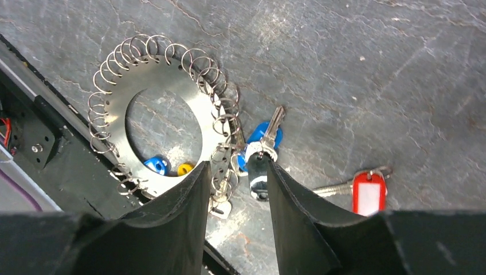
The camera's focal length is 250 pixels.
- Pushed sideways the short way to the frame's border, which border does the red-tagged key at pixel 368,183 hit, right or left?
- right
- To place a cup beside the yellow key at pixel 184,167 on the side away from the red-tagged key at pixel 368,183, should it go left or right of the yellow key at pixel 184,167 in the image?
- left
